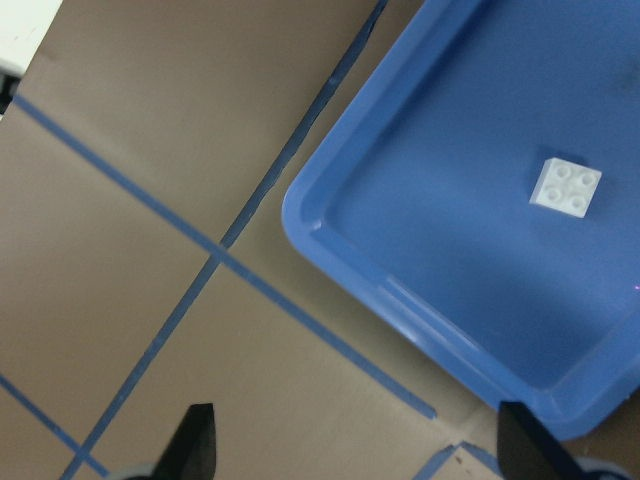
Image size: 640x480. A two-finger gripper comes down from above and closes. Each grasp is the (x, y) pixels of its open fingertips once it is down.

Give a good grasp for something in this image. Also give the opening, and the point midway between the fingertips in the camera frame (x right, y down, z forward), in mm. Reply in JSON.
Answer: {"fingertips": [[521, 175], [601, 200]], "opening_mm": 55, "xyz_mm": [165, -38, 321]}

